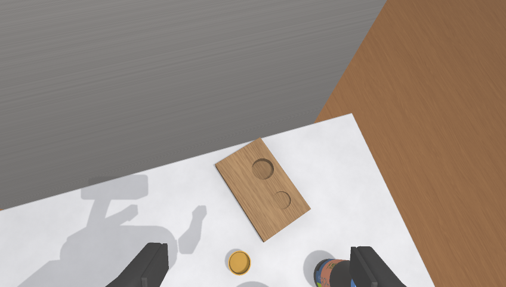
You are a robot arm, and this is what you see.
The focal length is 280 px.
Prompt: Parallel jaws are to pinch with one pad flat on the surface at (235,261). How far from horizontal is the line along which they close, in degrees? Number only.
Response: 90

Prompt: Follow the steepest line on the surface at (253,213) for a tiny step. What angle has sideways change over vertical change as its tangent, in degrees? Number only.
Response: 90

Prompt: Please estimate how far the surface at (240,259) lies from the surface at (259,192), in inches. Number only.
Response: 4

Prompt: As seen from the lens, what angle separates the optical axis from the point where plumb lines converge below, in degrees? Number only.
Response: 21

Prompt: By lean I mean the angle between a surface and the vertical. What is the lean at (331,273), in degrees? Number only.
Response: 1

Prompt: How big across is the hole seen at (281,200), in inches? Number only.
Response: 1

